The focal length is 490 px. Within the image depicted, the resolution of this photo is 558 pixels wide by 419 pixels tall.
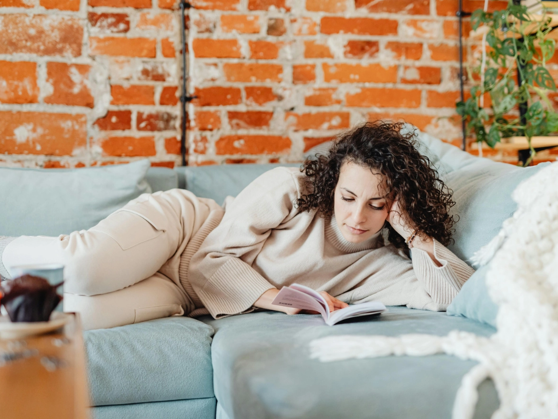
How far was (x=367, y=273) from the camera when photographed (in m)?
1.47

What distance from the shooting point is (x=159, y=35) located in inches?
76.1

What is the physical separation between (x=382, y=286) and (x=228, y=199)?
585 mm

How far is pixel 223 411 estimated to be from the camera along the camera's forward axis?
3.42 ft

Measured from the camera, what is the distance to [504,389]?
72cm

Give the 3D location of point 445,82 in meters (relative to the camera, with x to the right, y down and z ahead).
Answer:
(0.72, -0.55, 2.14)

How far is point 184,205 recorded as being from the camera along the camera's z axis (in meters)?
1.56

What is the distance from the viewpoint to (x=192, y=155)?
1.99 m

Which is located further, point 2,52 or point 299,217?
point 2,52

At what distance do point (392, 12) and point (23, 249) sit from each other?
169cm

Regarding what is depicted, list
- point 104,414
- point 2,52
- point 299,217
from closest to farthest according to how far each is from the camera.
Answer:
1. point 104,414
2. point 299,217
3. point 2,52

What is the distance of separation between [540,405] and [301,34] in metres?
1.69

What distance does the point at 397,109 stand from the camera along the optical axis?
6.92 ft

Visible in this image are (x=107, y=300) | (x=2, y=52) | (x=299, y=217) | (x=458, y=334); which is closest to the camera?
(x=458, y=334)

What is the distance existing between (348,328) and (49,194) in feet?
3.45

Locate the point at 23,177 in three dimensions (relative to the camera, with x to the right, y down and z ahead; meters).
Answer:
(-0.81, -0.10, 1.56)

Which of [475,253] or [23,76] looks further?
[23,76]

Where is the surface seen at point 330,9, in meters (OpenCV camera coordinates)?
(0.21, -0.83, 2.04)

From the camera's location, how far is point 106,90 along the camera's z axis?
1.91m

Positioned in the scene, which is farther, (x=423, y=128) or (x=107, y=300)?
(x=423, y=128)

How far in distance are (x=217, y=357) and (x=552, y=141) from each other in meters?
1.63

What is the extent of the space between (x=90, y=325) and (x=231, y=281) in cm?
38

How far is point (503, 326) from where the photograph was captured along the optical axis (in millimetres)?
815
